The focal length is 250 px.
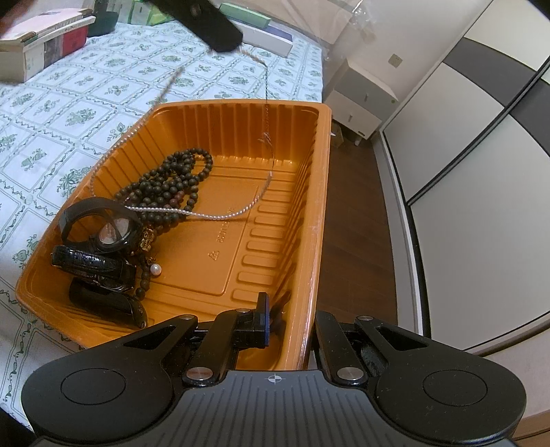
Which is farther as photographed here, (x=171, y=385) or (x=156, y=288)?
(x=156, y=288)

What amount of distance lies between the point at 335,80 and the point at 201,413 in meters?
1.797

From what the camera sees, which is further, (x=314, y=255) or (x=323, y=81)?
(x=323, y=81)

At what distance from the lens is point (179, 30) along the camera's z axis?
0.544 m

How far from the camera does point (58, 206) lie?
0.651ft

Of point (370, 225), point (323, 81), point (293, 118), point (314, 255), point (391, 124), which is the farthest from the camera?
point (391, 124)

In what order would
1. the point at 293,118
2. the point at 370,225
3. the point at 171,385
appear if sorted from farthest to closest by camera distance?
the point at 370,225
the point at 293,118
the point at 171,385

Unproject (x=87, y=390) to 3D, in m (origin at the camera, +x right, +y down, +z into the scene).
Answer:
(-0.043, 0.035, 0.040)

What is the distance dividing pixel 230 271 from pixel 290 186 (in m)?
0.105

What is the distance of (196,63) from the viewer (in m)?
0.469

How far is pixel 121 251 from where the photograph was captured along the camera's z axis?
15.9 cm

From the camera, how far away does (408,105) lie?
5.018ft

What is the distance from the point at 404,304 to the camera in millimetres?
1031

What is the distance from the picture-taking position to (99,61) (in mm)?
349

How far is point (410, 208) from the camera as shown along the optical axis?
127.2cm

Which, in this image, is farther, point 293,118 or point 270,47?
point 270,47

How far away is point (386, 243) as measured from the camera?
1.278 meters

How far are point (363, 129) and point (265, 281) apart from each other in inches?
67.71

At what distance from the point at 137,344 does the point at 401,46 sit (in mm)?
2092

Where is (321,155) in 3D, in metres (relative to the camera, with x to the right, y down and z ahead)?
(0.032, -0.055, 0.166)

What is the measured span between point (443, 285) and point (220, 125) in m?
1.047

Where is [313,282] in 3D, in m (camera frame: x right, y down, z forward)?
(0.017, 0.019, 0.108)

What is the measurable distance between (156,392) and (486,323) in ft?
3.284
